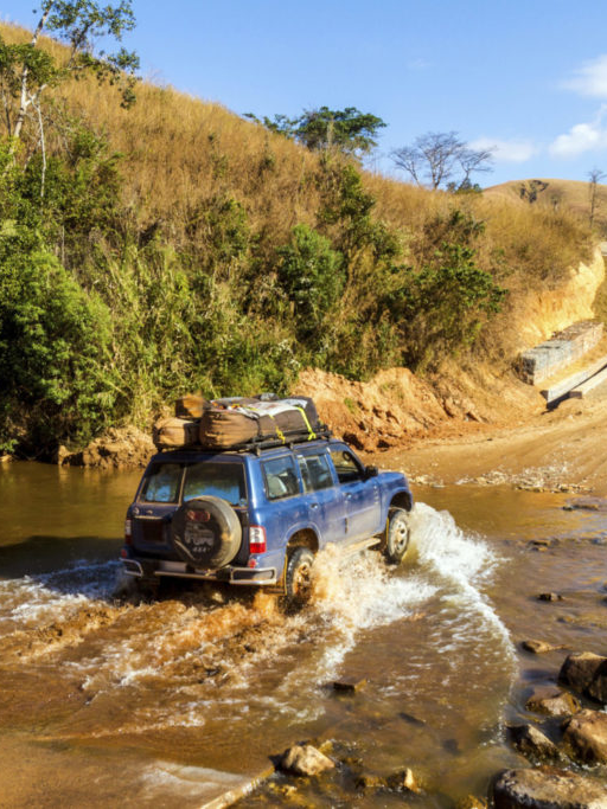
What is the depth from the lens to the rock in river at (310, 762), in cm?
542.2
